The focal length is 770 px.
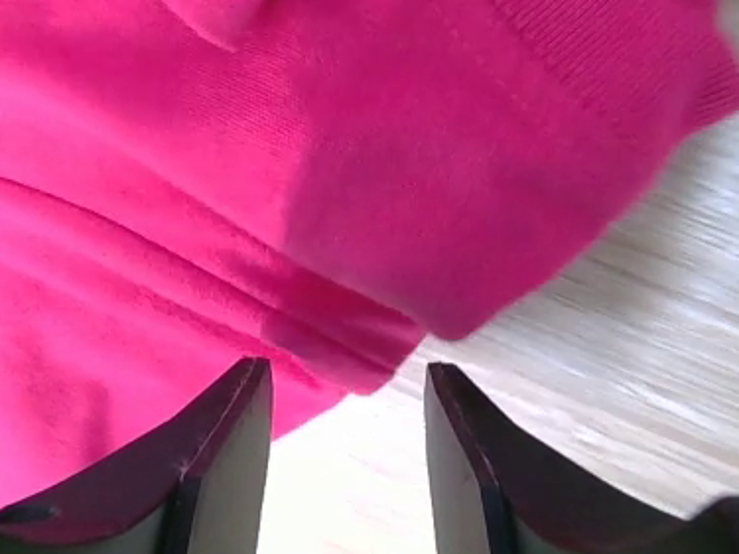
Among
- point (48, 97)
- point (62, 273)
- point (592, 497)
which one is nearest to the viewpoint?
point (592, 497)

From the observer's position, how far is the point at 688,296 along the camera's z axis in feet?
0.47

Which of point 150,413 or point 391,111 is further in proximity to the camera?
point 150,413

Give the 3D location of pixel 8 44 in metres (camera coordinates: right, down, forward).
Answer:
(-0.070, -0.045, 0.148)

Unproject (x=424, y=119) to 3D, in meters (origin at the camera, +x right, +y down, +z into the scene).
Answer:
(0.009, -0.026, 0.128)

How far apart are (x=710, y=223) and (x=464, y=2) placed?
0.06 meters

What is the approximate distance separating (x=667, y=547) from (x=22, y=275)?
0.17 m

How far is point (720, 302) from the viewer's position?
14.1cm

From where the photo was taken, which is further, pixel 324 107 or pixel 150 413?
pixel 150 413

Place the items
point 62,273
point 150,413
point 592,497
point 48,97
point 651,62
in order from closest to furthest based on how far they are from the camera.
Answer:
1. point 592,497
2. point 651,62
3. point 48,97
4. point 62,273
5. point 150,413

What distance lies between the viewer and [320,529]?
0.21 metres

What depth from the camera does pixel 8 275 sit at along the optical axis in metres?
0.18

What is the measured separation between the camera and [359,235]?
140 mm

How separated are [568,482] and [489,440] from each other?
0.02 metres

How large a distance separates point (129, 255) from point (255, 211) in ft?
0.12

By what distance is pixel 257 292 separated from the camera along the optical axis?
0.16 meters

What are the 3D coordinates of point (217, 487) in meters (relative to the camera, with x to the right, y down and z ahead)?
(-0.018, 0.025, 0.092)

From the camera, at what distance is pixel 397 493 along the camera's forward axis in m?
0.19

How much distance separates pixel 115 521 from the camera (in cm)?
7.0

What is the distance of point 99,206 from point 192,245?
0.073 feet

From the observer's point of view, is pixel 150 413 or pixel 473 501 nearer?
pixel 473 501

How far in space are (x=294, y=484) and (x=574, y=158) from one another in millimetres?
119

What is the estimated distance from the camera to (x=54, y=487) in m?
0.08
